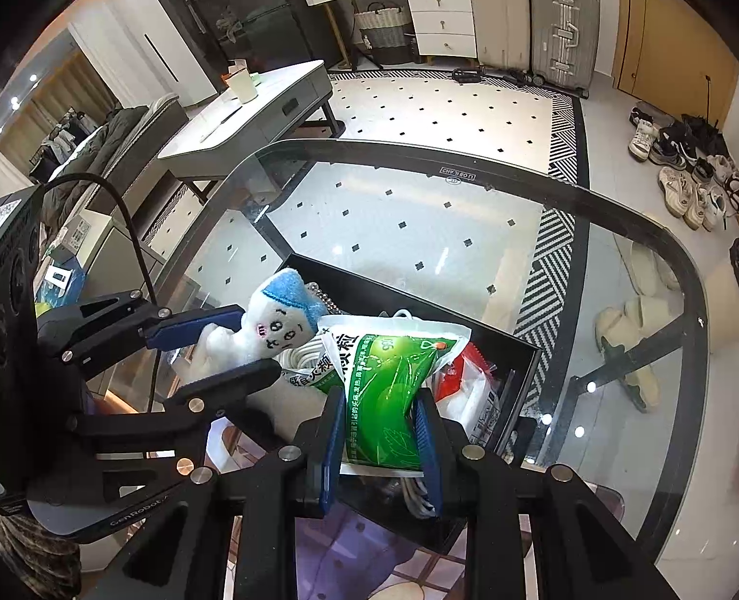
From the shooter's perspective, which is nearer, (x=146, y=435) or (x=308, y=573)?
(x=146, y=435)

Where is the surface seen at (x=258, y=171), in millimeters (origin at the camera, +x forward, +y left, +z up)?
(448, 190, 222)

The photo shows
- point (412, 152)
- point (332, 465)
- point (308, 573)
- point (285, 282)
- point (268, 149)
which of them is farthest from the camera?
point (268, 149)

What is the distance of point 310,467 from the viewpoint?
2.84 inches

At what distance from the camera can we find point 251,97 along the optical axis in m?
0.832

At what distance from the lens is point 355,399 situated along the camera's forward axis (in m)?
0.111

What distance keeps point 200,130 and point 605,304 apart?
4.741ft

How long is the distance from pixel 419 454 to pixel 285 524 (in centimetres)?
5.8

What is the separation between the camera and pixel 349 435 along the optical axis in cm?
10.9

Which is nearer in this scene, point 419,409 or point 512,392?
point 419,409

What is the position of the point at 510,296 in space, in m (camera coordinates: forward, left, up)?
(0.665, -0.341, 0.013)

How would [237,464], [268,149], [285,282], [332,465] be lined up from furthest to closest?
[268,149], [237,464], [285,282], [332,465]

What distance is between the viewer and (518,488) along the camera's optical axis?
0.061m

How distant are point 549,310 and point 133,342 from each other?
0.755 metres

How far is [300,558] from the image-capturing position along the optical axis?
0.167 metres

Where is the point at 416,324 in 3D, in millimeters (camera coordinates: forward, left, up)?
(122, -19, -10)

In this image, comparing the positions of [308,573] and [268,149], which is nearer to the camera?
[308,573]

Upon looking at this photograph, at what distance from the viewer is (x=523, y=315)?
25.03 inches

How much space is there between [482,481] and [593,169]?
119.3cm

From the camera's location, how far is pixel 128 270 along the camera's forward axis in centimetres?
56.3

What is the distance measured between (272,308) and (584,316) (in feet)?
2.419

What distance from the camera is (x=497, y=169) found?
29.7cm

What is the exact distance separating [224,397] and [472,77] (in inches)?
68.29
